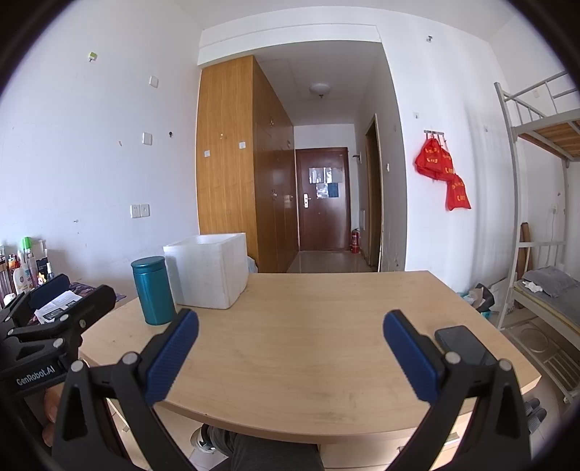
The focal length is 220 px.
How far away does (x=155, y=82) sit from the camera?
1.12 m

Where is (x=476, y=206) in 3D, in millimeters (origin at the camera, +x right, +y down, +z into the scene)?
(1643, -356, 1431)

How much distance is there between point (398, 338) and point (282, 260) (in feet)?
9.42

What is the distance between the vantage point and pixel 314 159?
4089 mm

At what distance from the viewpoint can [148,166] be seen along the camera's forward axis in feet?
4.18

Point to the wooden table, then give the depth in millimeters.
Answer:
(308, 348), 350 millimeters

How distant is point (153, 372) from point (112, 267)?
4.527ft

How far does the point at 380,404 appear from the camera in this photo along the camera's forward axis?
209 millimetres

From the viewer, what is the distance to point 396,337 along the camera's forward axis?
0.291 feet

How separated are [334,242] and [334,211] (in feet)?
2.04

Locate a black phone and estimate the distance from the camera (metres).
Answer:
(464, 346), 0.256 metres

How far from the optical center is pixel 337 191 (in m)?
4.14

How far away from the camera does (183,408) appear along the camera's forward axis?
0.682ft

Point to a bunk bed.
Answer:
(544,203)

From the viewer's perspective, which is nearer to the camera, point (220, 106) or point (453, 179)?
point (453, 179)

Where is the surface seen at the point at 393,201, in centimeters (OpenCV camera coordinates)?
(98.1, -42.9, 193.1)

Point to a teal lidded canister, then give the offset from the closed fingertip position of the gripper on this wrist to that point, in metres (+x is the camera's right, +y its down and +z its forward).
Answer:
(152, 290), offset (-0.298, 0.058, 0.276)

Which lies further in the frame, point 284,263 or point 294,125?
point 294,125

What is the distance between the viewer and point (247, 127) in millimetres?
1747

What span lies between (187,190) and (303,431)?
1.99m

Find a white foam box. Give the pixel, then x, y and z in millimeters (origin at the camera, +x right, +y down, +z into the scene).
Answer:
(208, 275), at (-190, 68, 490)

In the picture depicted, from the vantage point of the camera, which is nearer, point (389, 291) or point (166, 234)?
point (389, 291)
